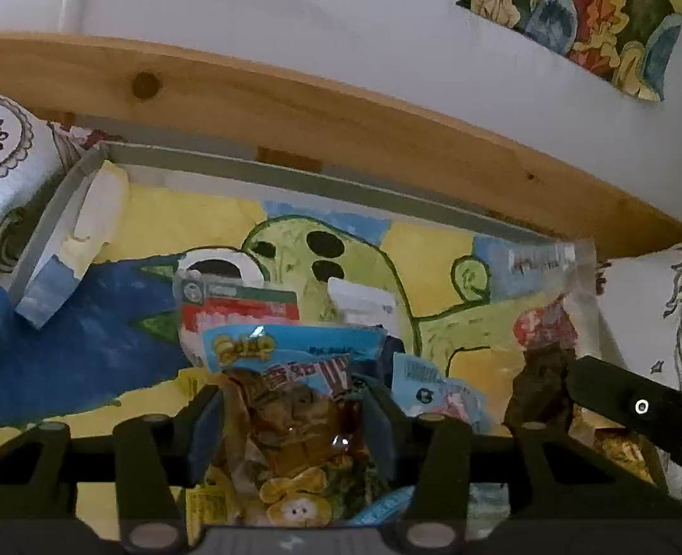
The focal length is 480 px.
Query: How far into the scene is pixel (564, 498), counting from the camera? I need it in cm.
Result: 6.6 cm
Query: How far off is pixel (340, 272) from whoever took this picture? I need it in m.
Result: 0.293 m
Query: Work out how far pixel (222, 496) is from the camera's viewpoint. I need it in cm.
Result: 14.7 cm
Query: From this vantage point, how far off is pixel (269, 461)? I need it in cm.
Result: 14.6 cm
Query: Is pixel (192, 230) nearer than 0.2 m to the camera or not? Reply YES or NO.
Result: NO
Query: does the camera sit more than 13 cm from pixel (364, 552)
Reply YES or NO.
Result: NO
